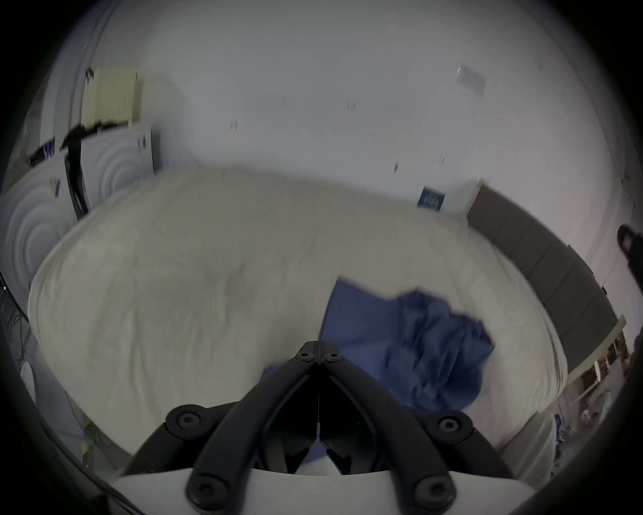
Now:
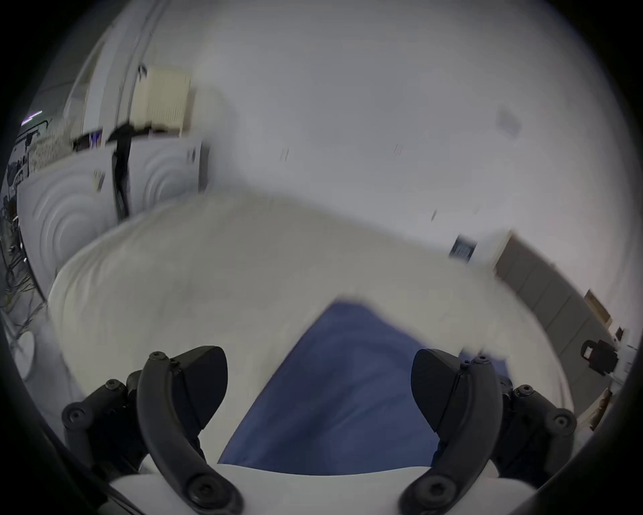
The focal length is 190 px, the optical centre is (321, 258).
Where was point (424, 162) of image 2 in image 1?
[380, 113]
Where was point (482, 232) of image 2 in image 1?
[450, 184]
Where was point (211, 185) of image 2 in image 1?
[165, 166]
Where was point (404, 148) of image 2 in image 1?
[358, 100]
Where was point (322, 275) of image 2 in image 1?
[268, 231]
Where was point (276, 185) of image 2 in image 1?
[228, 155]
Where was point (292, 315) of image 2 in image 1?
[233, 274]
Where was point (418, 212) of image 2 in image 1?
[378, 165]
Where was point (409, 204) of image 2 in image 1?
[368, 157]
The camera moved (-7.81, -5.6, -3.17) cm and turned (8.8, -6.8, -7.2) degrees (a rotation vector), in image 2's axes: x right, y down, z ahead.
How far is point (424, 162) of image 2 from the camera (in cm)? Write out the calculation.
Same point in image 1: (380, 113)
Lens distortion: too large to triangulate
Depth by eye ≈ 89.9 cm
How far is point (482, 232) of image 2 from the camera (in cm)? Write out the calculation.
Same point in image 1: (450, 184)
Lens distortion: too large to triangulate
Depth by eye ≈ 97.9 cm
